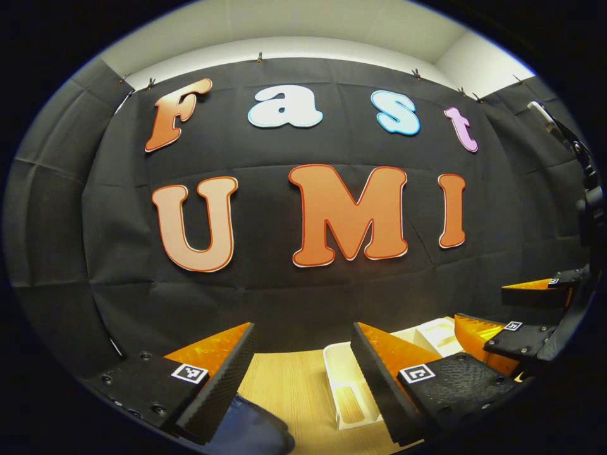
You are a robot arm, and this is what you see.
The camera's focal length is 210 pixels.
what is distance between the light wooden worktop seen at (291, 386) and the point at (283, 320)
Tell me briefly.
About 25.4 cm apart.
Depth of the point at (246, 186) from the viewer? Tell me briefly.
52.3 cm from the camera.
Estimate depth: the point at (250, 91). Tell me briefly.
Depth: 50.1 cm.
